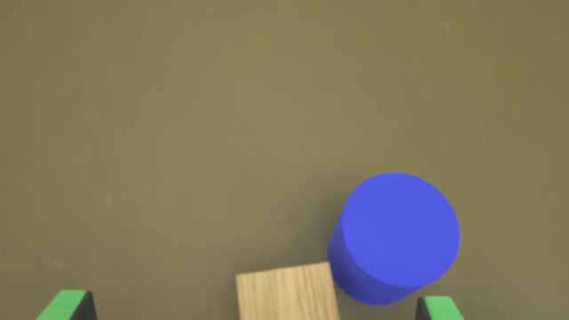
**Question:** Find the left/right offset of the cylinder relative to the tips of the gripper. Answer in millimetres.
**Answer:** right 46 millimeters

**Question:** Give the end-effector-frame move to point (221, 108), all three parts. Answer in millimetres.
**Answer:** left 27 millimeters, then up 15 millimeters, then forward 132 millimeters

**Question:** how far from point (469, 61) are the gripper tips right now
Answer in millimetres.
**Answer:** about 197 millimeters

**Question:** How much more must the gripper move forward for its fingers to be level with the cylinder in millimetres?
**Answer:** about 43 millimeters

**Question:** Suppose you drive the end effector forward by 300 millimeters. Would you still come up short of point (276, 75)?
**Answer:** no

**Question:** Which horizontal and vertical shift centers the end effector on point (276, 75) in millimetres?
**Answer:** right 0 millimeters, then up 28 millimeters

